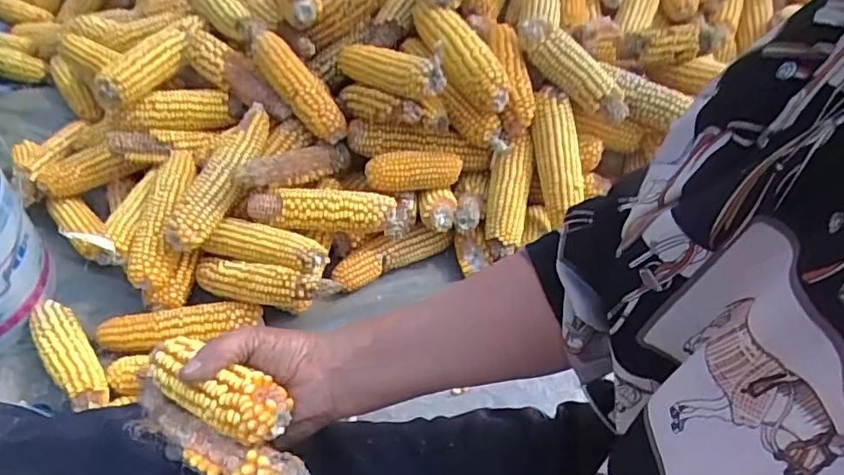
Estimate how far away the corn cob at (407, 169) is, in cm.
72.7
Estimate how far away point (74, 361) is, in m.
0.636
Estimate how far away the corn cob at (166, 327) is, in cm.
69.8
